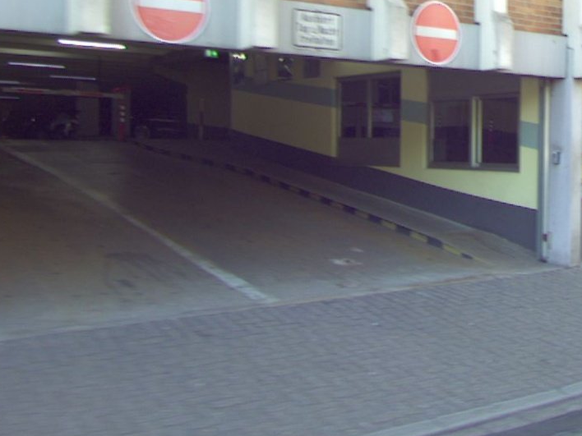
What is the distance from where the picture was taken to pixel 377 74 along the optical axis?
12.6m

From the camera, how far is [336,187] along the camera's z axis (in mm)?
12905

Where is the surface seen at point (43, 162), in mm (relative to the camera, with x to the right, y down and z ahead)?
(-3962, -912, 14469)

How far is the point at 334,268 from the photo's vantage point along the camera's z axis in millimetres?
8546

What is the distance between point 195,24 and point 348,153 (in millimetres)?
7061

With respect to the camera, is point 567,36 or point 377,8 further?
point 567,36

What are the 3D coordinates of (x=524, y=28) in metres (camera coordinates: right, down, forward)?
(2.45, -1.92, 8.24)

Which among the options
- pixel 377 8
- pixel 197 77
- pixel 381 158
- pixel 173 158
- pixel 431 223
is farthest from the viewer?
pixel 197 77

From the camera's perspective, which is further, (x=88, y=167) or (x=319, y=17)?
(x=88, y=167)

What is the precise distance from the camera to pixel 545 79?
898cm

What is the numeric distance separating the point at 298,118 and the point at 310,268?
265 inches

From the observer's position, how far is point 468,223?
10.6 meters

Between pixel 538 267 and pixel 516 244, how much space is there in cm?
118

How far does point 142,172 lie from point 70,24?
7.77 meters

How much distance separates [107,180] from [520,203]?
6374mm

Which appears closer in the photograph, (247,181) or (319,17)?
(319,17)

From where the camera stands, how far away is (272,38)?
665 cm

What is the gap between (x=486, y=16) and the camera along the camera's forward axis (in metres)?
7.94

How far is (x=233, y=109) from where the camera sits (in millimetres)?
17301

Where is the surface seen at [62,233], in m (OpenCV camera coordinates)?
(-2.39, 0.13, 9.52)

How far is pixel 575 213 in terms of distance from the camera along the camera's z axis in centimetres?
873

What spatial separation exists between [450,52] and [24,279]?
171 inches

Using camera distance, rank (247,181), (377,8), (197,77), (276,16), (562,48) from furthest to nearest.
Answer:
(197,77) > (247,181) > (562,48) > (377,8) > (276,16)
